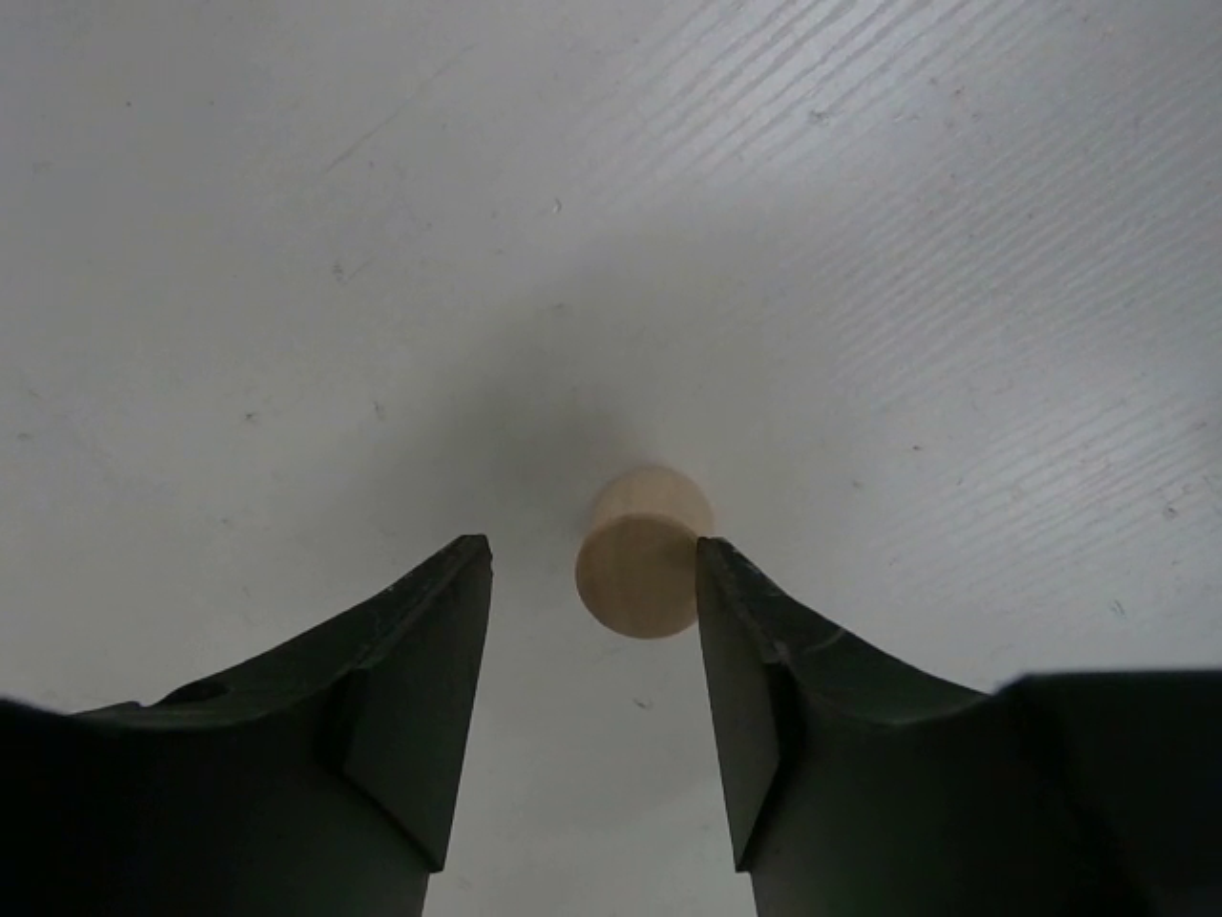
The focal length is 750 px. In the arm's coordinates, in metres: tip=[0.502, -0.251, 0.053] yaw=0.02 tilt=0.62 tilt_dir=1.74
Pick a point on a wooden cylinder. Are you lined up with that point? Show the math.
Wooden cylinder: at (652, 514)
Going straight down, the gripper lands at: (589, 543)
Error right in the image ≈ 0.013 m
Error up in the image ≈ 0.006 m
Image right, in the arm's axes = (cos(yaw), sin(yaw)) = (cos(0.02), sin(0.02)) = (1.000, 0.020)
Image up, in the arm's axes = (-sin(yaw), cos(yaw)) = (-0.020, 1.000)
Move = error right × image right + error up × image up = 0.013 × (1.000, 0.020) + 0.006 × (-0.020, 1.000) = (0.013, 0.006) m
New position = tip + move = (0.502, -0.251) + (0.013, 0.006) = (0.515, -0.245) m
Length of the move = √(0.013² + 0.006²) = 0.014 m
Lined up (within 0.02 m)? 0.014 < 0.02, so yes
